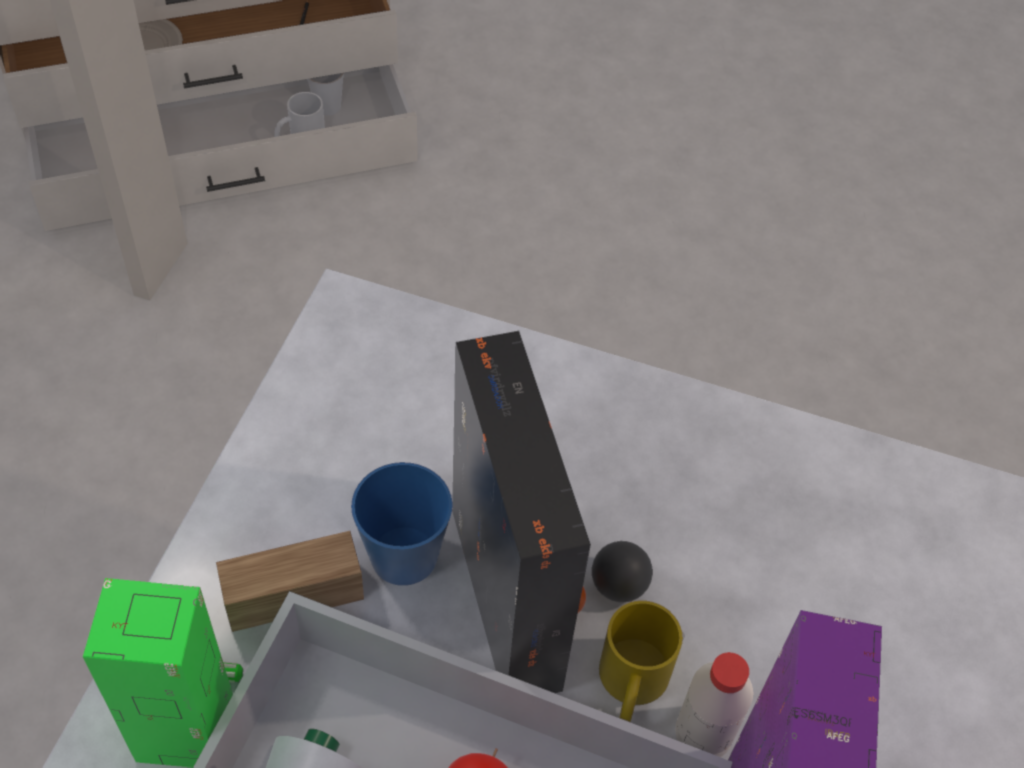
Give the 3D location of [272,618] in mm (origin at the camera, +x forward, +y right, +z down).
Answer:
(1231, -218, 213)

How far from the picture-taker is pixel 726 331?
248.3cm

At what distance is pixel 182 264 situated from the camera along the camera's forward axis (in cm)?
251.7

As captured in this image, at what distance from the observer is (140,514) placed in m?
2.205

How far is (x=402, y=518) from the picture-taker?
1.287 meters

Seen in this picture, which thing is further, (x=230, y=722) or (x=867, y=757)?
(x=230, y=722)

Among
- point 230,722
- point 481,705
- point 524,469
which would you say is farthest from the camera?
point 481,705

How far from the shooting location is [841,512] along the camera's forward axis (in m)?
1.334

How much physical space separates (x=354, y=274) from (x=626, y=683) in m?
1.478

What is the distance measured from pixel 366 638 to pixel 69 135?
72.38 inches

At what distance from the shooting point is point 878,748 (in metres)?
1.194

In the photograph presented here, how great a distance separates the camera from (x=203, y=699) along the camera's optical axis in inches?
41.97

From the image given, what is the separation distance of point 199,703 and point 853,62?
232.3 centimetres

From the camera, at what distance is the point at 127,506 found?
221.3cm

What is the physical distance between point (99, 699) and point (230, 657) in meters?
0.117

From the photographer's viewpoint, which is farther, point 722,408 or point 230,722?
point 722,408

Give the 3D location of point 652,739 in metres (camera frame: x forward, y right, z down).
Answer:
(1.111, 0.115, 0.292)
